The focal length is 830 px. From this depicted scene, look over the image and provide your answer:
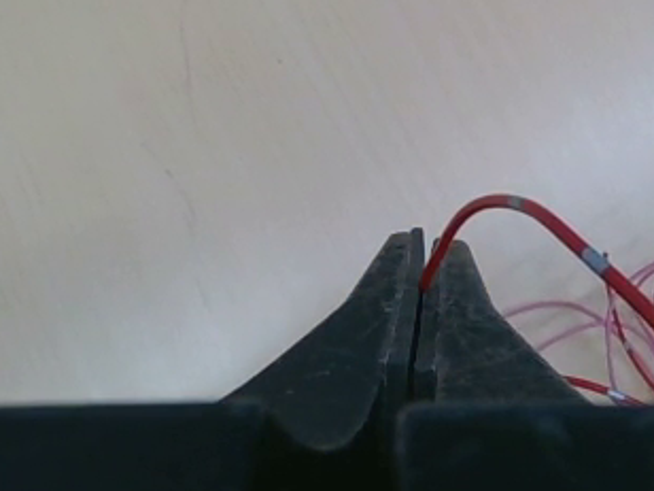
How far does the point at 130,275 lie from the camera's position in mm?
263

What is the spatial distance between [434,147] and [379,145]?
18 millimetres

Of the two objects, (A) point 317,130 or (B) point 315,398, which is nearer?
(B) point 315,398

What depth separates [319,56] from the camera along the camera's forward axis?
0.271m

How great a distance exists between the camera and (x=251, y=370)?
10.23 inches

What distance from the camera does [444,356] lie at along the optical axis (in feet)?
0.299

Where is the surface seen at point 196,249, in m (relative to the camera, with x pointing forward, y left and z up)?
(0.264, 0.039, -0.001)

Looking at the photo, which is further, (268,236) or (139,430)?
(268,236)

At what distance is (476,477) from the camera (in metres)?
0.033

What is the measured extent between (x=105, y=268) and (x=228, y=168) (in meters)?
0.047

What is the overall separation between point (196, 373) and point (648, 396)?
0.140 metres

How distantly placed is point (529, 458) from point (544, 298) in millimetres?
237

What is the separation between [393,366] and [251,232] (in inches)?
7.01

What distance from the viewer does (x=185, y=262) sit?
0.865 feet

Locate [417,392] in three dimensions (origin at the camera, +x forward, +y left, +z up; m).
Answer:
(0.083, -0.009, -0.014)

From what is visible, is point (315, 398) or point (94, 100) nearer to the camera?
point (315, 398)

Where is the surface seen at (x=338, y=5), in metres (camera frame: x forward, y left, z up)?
(0.273, -0.004, 0.080)

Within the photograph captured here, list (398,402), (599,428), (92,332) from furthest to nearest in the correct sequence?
1. (92,332)
2. (398,402)
3. (599,428)

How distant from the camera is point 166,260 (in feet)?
0.865

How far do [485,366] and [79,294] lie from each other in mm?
196

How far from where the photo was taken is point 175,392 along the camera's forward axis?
0.259 m

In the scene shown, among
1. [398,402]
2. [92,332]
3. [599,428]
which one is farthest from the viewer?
[92,332]

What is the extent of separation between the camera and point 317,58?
27.1 cm
